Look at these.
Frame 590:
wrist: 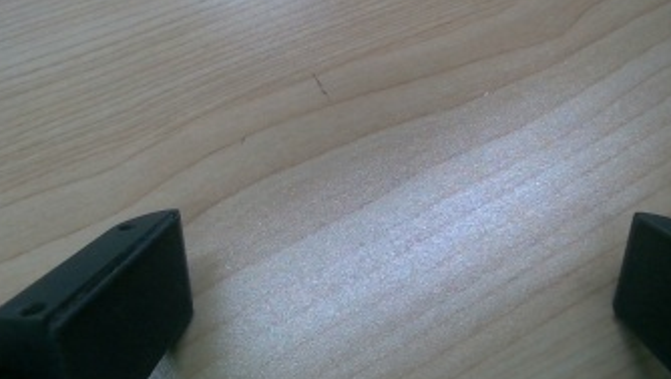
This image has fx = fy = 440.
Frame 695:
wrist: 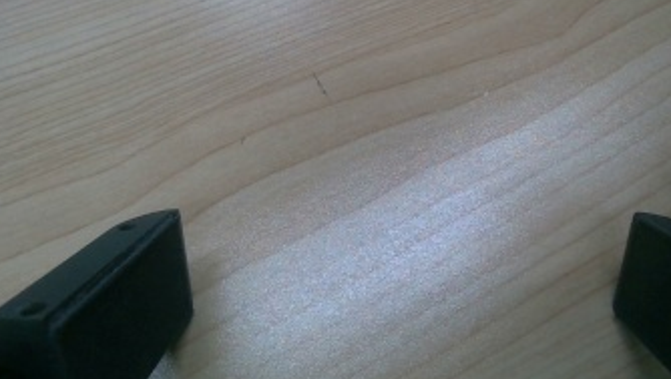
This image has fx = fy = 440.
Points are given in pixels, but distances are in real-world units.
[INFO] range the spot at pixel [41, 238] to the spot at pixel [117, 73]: 5.3 cm
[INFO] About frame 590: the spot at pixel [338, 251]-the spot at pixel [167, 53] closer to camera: the spot at pixel [338, 251]
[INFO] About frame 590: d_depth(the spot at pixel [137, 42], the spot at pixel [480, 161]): 2.5 cm
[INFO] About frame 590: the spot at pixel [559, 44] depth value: 13.1 cm
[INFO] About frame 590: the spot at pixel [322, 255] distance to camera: 10.7 cm
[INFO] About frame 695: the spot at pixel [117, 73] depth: 13.6 cm
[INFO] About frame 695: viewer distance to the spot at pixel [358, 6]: 14.2 cm
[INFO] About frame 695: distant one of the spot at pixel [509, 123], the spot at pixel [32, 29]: the spot at pixel [32, 29]
